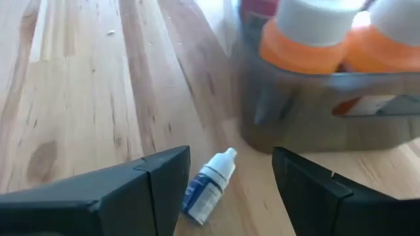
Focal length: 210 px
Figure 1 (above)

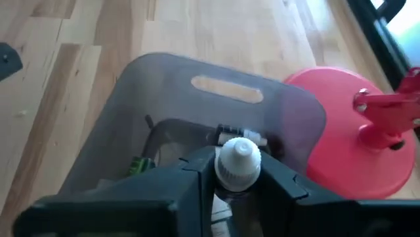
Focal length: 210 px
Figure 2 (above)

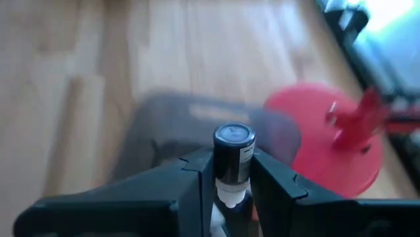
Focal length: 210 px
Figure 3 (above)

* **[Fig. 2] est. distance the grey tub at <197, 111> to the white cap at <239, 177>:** 132 millimetres
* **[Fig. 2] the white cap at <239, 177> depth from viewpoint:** 79 millimetres
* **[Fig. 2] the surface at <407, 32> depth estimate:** 313 millimetres
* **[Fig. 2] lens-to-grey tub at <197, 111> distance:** 206 millimetres
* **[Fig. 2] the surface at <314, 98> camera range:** 147 millimetres
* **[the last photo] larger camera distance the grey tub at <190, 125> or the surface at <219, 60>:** The surface at <219, 60>
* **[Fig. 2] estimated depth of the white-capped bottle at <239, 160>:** 77 millimetres
